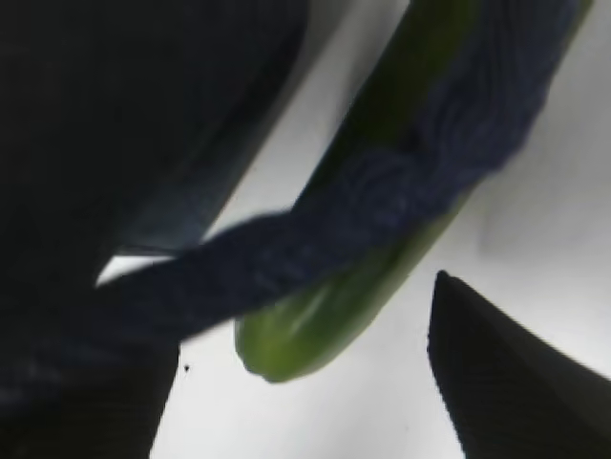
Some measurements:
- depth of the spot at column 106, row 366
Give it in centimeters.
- 8.2 cm
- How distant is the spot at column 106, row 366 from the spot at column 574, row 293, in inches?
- 5.4 in
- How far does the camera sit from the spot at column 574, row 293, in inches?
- 5.9 in
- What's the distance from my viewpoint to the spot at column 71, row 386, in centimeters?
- 7.4 cm
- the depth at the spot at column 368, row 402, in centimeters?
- 19.1 cm
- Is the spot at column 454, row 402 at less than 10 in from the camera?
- yes
